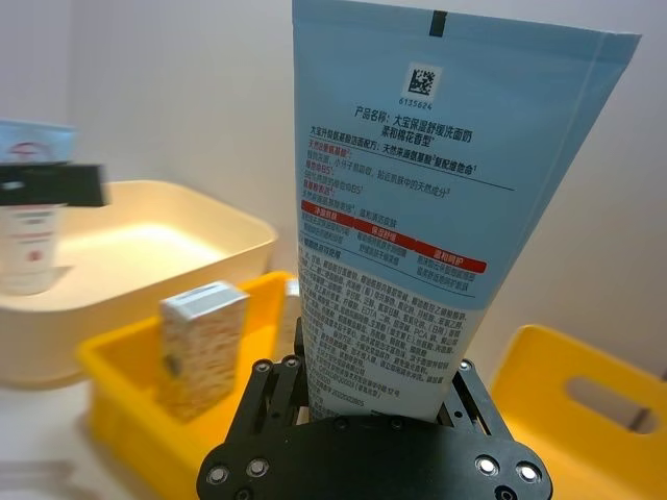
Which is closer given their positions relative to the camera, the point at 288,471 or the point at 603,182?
the point at 288,471

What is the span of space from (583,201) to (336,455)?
37.6cm

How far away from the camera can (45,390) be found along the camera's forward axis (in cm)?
32.6

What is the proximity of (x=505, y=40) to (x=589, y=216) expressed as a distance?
1.237 feet

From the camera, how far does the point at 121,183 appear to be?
1.906ft

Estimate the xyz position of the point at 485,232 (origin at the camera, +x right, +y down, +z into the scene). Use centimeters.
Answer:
(3.4, -0.4, 9.2)

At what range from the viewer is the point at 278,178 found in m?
0.554

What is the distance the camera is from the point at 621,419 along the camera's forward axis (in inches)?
16.00

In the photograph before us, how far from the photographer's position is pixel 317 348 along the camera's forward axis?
12.4cm

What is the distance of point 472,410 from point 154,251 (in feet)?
1.778

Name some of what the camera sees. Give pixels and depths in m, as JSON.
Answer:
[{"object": "tube", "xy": [412, 230], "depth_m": 0.098}]

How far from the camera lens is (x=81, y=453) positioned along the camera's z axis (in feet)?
0.943

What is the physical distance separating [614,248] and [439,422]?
34.6cm

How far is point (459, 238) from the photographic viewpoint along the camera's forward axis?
95 millimetres

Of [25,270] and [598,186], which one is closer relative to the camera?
[598,186]

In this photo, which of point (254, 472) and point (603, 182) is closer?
point (254, 472)

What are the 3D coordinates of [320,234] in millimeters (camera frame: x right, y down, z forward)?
(-4, -4, 109)

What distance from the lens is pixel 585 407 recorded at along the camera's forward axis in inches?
15.82
